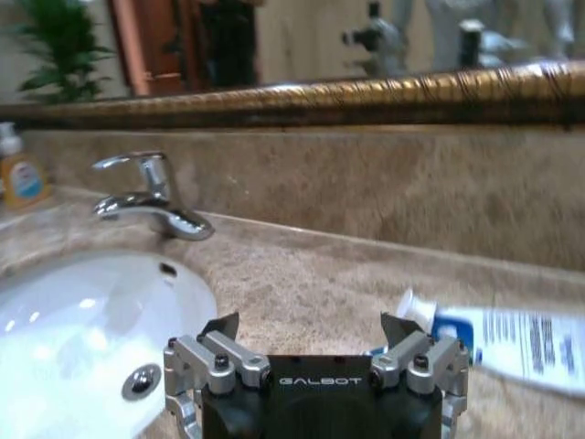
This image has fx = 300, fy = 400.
Q1. Tell me how far into the scene pixel [237, 258] sits, measured from the camera. In cm, please.
A1. 46.4cm

Q2. which one closer to camera, pixel [278, 70] or pixel [110, 223]?
A2. pixel [110, 223]

Q3. Let me know the depth of pixel [335, 257]. In cm, please.
A3. 43.3cm

